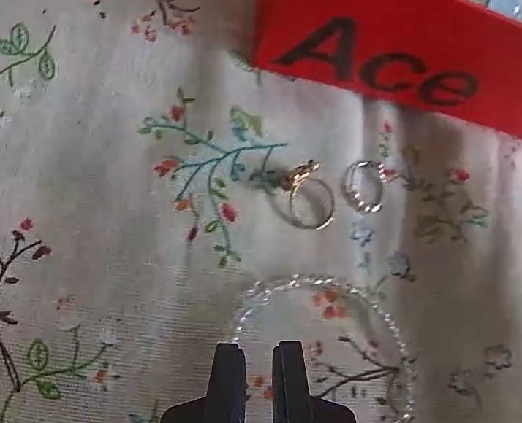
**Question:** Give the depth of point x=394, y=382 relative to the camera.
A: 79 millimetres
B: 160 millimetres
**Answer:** B

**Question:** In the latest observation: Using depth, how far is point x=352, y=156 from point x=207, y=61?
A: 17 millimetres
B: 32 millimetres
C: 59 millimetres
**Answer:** C

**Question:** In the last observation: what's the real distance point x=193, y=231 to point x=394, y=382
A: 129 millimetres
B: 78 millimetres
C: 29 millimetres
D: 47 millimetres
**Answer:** B

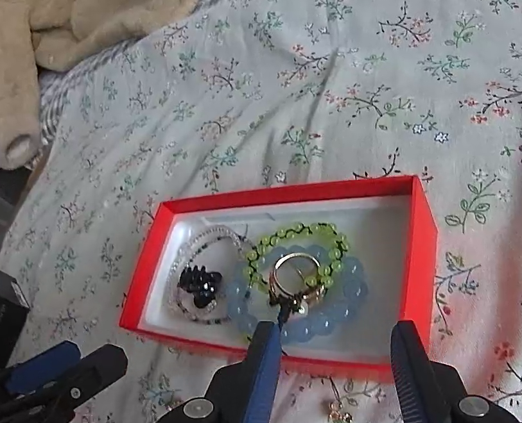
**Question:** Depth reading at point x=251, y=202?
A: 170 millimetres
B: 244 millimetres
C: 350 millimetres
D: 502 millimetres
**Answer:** B

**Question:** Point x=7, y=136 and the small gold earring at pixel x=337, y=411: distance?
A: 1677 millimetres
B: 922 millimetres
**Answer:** B

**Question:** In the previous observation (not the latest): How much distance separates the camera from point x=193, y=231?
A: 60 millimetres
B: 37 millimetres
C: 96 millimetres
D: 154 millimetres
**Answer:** D

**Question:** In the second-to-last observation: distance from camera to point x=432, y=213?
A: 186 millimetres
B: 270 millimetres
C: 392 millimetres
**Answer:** A

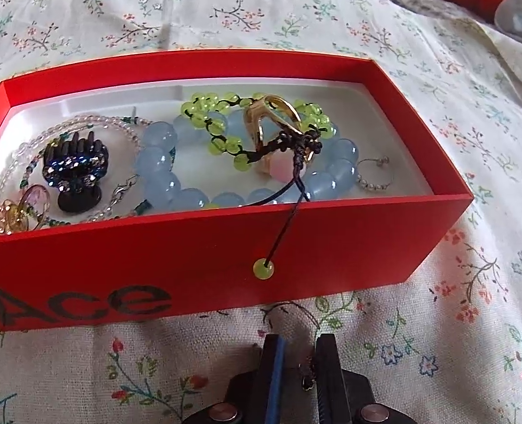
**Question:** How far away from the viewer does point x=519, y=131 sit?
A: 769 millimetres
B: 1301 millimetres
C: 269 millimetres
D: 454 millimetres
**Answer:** C

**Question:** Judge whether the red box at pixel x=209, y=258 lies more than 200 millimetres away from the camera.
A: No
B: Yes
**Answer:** A

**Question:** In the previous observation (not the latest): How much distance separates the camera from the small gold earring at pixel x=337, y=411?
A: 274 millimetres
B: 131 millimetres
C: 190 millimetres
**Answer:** C

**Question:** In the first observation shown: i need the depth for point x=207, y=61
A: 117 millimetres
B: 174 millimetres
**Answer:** B

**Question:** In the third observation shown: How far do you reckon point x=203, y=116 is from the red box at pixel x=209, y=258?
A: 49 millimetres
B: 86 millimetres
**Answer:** A

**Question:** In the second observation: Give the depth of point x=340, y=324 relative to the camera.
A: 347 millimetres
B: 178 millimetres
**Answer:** B

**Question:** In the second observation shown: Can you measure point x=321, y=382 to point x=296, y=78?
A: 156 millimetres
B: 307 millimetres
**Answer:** B

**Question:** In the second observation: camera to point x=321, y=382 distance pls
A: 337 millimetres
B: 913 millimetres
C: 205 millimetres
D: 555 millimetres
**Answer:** C

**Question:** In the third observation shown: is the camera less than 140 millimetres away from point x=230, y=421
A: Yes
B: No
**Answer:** A

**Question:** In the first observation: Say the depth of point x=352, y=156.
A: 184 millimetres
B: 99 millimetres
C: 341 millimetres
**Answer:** A

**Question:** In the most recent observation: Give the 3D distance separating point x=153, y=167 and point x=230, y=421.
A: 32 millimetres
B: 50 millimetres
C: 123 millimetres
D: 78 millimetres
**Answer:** D

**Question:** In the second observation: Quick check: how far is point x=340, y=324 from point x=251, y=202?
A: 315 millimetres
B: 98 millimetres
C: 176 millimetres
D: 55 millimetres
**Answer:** B

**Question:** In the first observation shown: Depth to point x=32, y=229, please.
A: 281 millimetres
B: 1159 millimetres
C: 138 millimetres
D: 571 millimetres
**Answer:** C

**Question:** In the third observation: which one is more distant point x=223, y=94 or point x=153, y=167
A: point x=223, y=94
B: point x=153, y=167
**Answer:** A

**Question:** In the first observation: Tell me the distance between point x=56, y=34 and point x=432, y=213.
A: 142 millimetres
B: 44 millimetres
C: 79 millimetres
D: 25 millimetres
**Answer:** A

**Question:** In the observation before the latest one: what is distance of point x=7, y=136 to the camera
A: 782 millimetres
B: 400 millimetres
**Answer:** A

